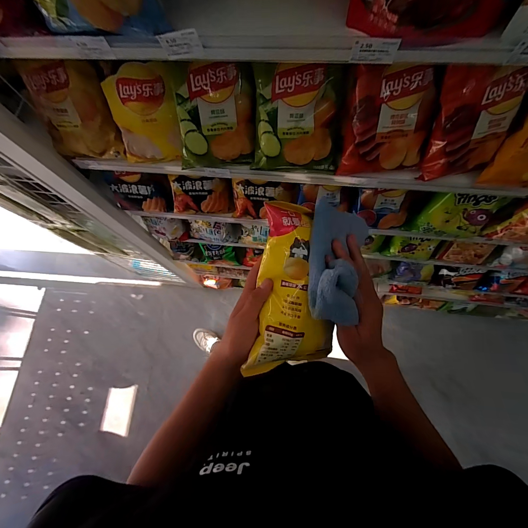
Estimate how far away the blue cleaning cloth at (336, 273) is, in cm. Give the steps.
Edges: (341, 211), (329, 321)
Physical span ~ 14.1 cm
Span in pixels = sqrt((341 - 329)**2 + (321 - 211)**2) = 111 px
Focal length ~ 270 px
Depth = focal length * physical span / span in pixels = 270 * 14.1 / 111 = 34.3 cm
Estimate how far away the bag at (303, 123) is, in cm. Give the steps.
Edges: (296, 63), (296, 169)
Physical span ~ 18.5 cm
Span in pixels = 169 - 63 = 106 px
Depth = focal length * physical span / span in pixels = 270 * 18.5 / 106 = 47.1 cm
